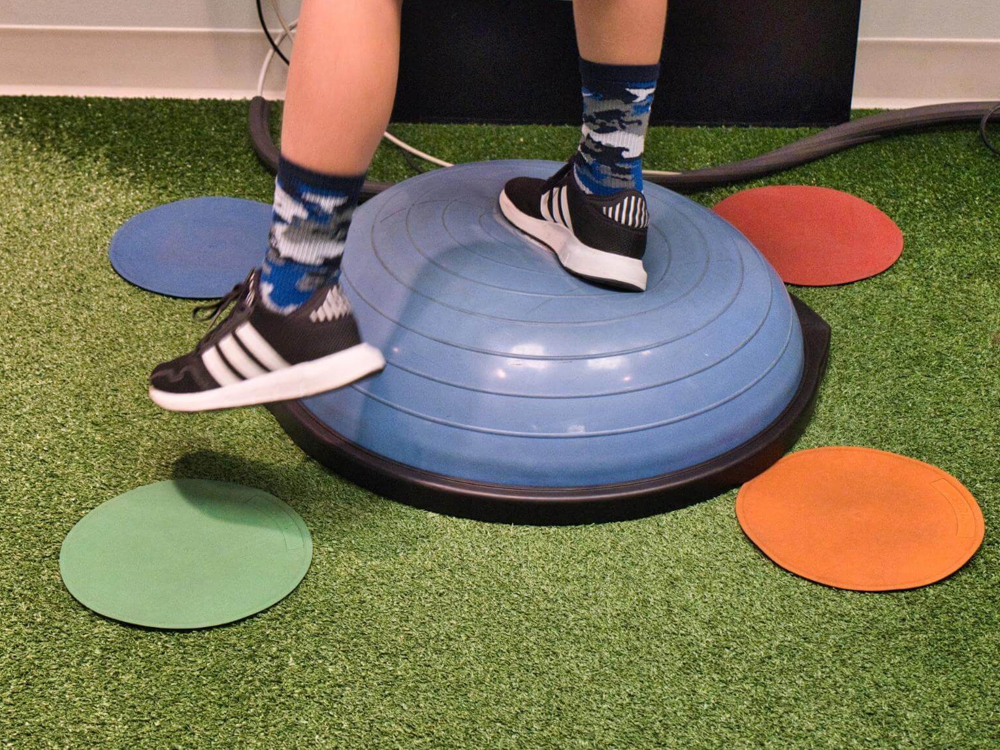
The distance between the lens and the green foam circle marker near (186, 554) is 5.9 feet.
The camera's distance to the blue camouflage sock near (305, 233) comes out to 5.7 feet.
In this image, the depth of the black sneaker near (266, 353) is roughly 5.8 feet.
